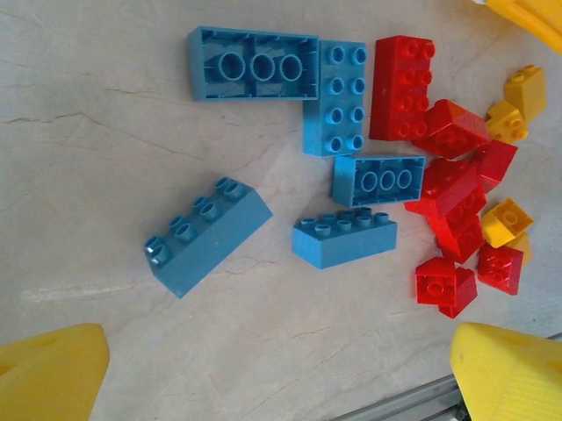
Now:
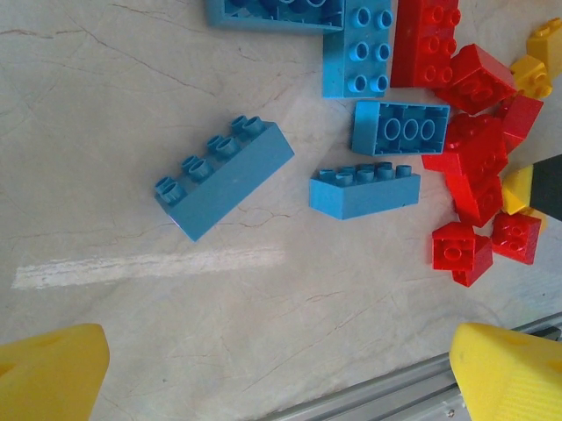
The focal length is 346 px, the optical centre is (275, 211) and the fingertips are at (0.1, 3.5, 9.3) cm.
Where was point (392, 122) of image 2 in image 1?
[369, 175]
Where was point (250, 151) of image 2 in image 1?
[231, 215]
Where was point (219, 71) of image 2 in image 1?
[204, 138]
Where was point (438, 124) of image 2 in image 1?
[415, 172]
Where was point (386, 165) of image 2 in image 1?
[366, 212]
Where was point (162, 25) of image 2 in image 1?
[151, 103]
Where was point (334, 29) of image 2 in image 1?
[309, 99]
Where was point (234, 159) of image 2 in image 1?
[216, 223]
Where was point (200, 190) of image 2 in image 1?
[185, 253]
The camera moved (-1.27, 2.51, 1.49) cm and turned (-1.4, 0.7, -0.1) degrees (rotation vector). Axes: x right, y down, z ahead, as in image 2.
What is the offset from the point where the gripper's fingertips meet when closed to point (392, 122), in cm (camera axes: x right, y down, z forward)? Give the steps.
Same point in image 1: (369, 175)
Lens distortion: small
Corrected for the turn = (369, 175) rotated by (1.4, -0.7, 0.1) degrees = (365, 167)
Shift in y = 167 − 122 = 45 px
Pixels from centre = 167 − 211 = -44 px
Depth = (focal length × move down − pixels from centre × move ahead) ÷ shift = (346 × 2.51 − (-44) × 1.49) ÷ 45 = (868.46 − (-65.56)) ÷ 45 = 934.02 ÷ 45 = 20.8 cm
Right of the camera = (x − centre x) × depth ÷ focal length = (392 − 275) × 20.8 ÷ 346 = 7.0 cm
Down from the camera = (y − centre y) × depth ÷ focal length = (122 − 211) × 20.8 ÷ 346 = -5.4 cm
From the fingertips = (right, down, depth) − fingertips = (7.0, -5.4, 20.8) − (0.1, 3.5, 9.3) = (6.9, -8.9, 11.5) cm
Would closing now pinch that exact spot? no
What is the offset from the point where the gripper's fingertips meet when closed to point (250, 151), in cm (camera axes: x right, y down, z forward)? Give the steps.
Same point in image 1: (231, 215)
Lens distortion: small
Corrected for the turn = (231, 215) rotated by (1.4, -0.7, 0.1) degrees = (227, 206)
Shift in y = 206 − 151 = 55 px
Pixels from centre = 206 − 211 = -5 px
Depth = (focal length × move down − pixels from centre × move ahead) ÷ shift = (346 × 2.51 − (-5) × 1.49) ÷ 55 = (868.46 − (-7.45)) ÷ 55 = 875.91 ÷ 55 = 15.9 cm
Right of the camera = (x − centre x) × depth ÷ focal length = (250 − 275) × 15.9 ÷ 346 = -1.1 cm
Down from the camera = (y − centre y) × depth ÷ focal length = (151 − 211) × 15.9 ÷ 346 = -2.8 cm
From the fingertips = (right, down, depth) − fingertips = (-1.1, -2.8, 15.9) − (0.1, 3.5, 9.3) = (-1.2, -6.3, 6.6) cm
Would closing now pinch that exact spot? no
